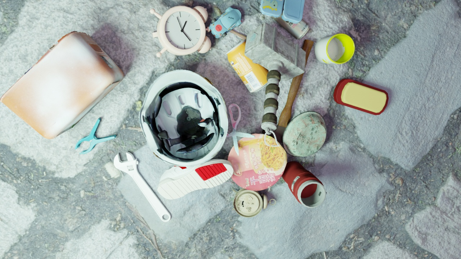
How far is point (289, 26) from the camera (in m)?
0.935
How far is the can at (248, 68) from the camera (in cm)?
96.8
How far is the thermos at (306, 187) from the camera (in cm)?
99.2
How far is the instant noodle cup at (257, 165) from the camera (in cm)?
102.8
